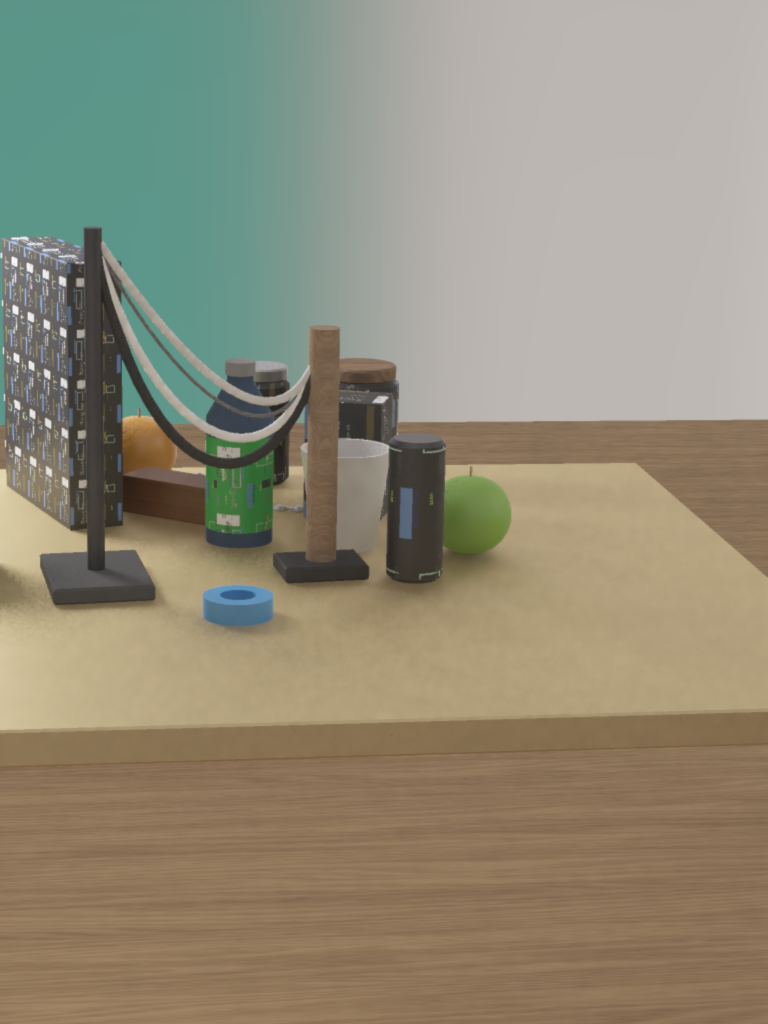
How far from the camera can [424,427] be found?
6.72m

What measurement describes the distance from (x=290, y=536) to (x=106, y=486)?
0.19 meters

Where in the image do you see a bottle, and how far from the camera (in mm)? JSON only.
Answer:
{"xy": [244, 487], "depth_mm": 2090}

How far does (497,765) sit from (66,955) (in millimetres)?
1038

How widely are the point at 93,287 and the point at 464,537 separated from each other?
43.8 centimetres

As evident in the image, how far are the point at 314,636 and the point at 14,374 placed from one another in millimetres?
605

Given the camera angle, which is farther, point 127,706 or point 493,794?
point 493,794

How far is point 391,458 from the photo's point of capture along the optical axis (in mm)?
1978

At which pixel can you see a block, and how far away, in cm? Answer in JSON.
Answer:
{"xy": [165, 494], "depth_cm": 220.3}

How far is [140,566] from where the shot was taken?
1.98m

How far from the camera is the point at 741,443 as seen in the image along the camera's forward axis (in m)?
6.59

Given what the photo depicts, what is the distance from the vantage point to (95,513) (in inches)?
76.60

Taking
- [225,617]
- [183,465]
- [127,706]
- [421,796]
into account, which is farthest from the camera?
[183,465]

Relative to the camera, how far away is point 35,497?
2.24 meters

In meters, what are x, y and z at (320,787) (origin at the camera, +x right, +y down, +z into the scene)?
(-0.111, 0.481, 3.740)

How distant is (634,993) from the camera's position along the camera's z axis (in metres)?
3.01

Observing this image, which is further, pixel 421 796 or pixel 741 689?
pixel 421 796

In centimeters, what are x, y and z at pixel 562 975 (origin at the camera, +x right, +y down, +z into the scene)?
(25.5, 66.1, 305.8)

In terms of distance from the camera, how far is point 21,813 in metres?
3.60
